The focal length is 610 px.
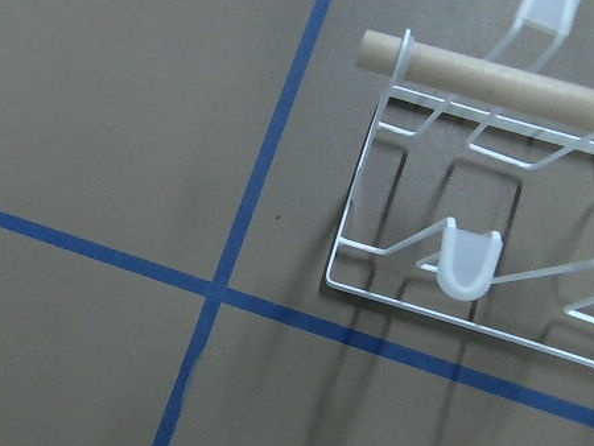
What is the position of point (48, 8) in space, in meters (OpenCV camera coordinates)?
(-0.172, -0.149, 0.420)

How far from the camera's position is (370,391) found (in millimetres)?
360

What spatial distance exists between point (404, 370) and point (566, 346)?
0.096 metres

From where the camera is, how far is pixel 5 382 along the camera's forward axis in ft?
1.194

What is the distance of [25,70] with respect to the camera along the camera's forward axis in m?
0.410

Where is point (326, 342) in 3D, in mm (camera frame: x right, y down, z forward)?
(18, 72, 367)

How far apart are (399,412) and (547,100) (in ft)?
0.689

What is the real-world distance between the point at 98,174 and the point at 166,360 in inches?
5.08

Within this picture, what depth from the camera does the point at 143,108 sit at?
1.321 feet

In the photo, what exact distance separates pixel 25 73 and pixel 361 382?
0.301m

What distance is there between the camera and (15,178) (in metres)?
0.393

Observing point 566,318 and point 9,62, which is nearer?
point 566,318

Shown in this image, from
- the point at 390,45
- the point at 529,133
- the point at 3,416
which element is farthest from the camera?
the point at 529,133

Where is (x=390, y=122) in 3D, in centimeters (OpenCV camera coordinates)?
(5.9, -6.4, 39.4)

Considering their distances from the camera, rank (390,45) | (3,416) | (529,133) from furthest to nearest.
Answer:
(529,133) → (3,416) → (390,45)

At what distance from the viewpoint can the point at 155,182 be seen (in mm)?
391

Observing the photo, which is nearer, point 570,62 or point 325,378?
point 325,378

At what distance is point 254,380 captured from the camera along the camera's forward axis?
362 mm

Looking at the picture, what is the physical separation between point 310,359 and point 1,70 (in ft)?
0.932

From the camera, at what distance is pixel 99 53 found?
0.412 meters

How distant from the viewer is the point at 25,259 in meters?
0.381

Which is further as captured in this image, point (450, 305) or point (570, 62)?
point (570, 62)

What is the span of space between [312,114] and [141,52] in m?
0.123
